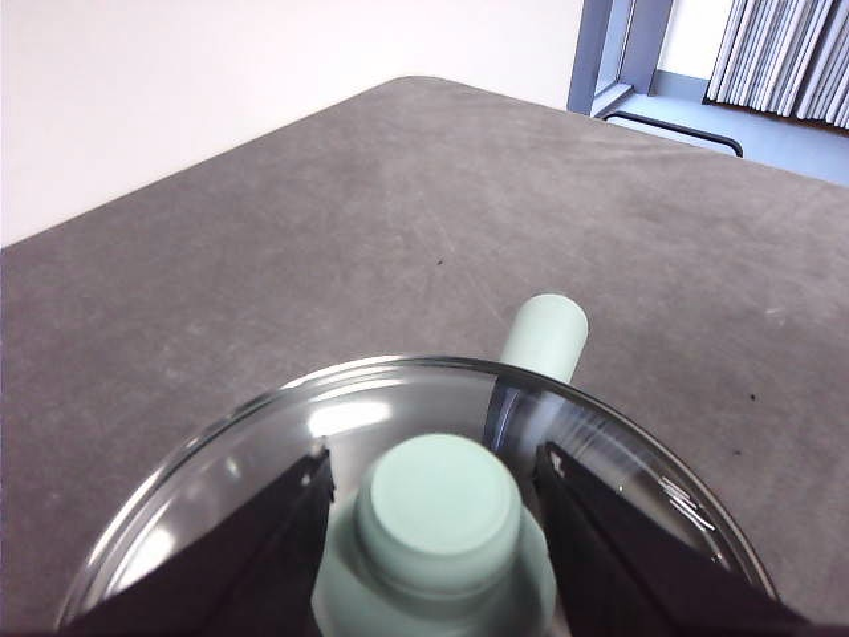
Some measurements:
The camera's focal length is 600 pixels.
[request] Figure out the distance from the fingertips to the lid at x=265, y=451. Answer in millimetres.
[reply] That's about 62 millimetres.
